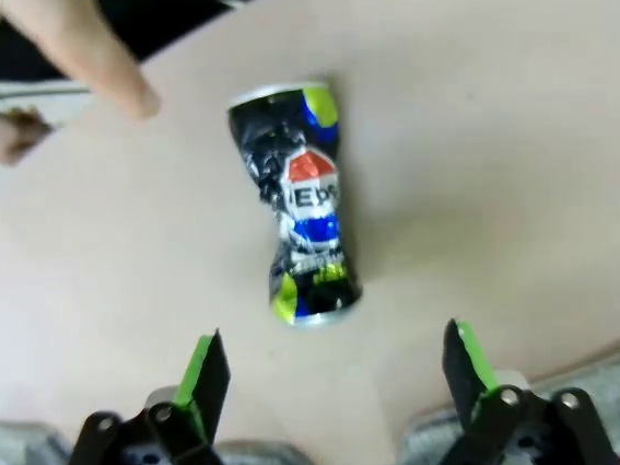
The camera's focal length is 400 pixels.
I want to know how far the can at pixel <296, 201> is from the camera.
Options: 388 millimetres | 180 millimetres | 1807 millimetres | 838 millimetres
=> 180 millimetres
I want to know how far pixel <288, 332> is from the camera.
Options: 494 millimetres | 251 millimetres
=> 251 millimetres
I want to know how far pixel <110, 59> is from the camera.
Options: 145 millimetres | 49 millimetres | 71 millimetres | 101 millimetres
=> 101 millimetres
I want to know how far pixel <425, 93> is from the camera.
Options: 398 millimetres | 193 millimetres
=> 193 millimetres
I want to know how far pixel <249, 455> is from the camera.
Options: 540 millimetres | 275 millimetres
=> 275 millimetres
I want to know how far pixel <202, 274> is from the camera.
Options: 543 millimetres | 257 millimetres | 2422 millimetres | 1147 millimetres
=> 257 millimetres
